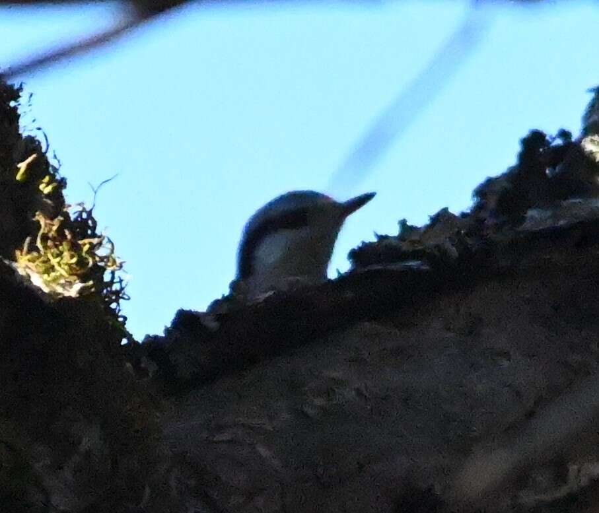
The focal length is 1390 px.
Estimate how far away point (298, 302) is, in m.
0.26
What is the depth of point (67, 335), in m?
0.23
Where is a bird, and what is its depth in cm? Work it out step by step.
Pixel: (290, 241)
Endpoints: (236, 287), (372, 192)
Span in the image = √((372 - 236)² + (287 - 192)²) = 166 px
Physical span ≈ 5.0 cm
Distance from the camera = focal length × physical span / span in the image = 1390 × 5.0 / 166 = 41.9 cm
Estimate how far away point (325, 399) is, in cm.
24.5
